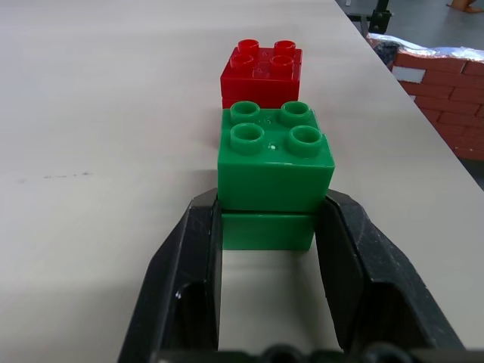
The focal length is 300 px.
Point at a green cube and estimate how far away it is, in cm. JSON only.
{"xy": [276, 164], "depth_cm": 8.3}
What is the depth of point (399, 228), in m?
0.098
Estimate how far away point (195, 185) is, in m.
0.118
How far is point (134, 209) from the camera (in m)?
0.111
